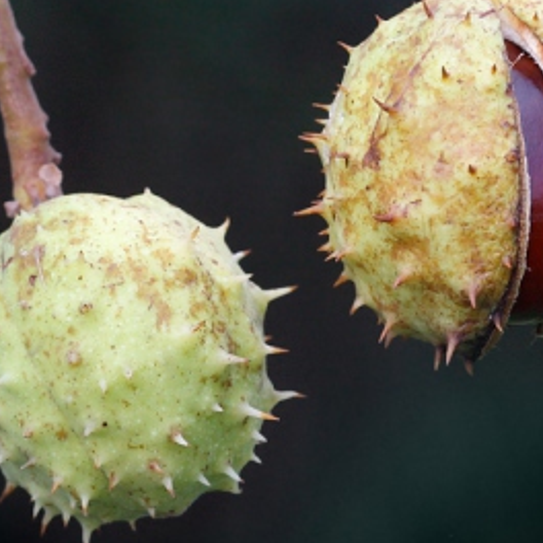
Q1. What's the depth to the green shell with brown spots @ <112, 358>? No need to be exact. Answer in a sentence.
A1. From where the picture was taken, the green shell with brown spots @ <112, 358> is about 29 centimetres away.

